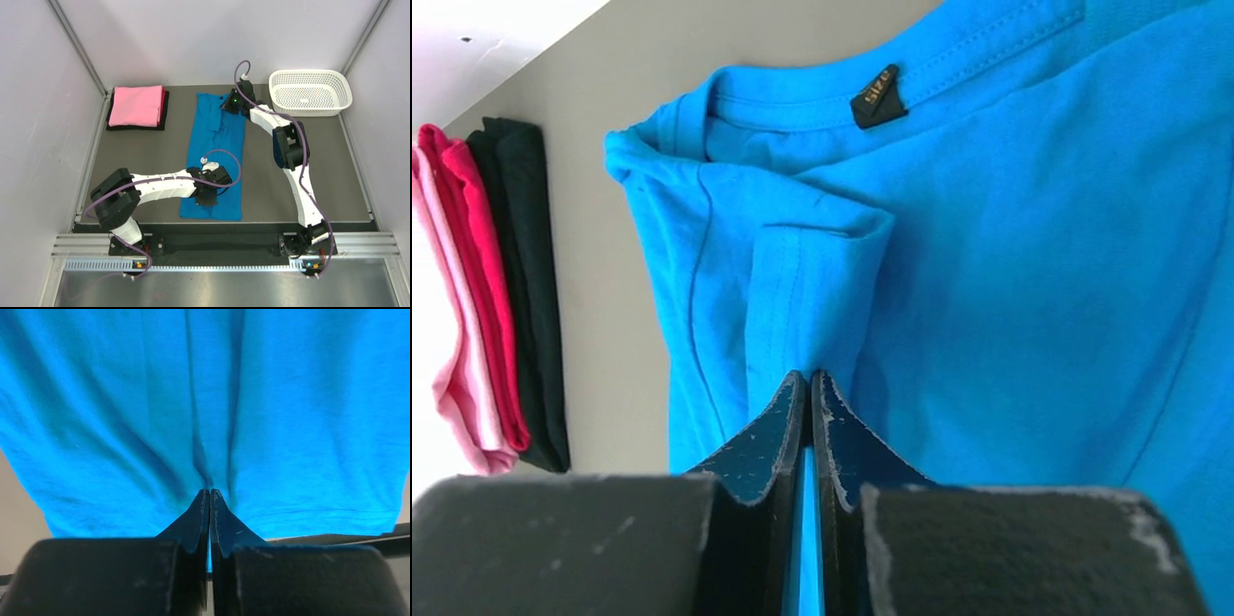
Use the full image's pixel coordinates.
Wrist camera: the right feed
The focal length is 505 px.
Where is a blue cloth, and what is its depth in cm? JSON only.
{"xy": [799, 296], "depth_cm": 16.6}
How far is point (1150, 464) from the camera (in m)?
0.12
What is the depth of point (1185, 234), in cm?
11.0
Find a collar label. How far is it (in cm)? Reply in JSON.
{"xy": [877, 95], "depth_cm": 15.8}
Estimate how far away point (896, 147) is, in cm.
15.5
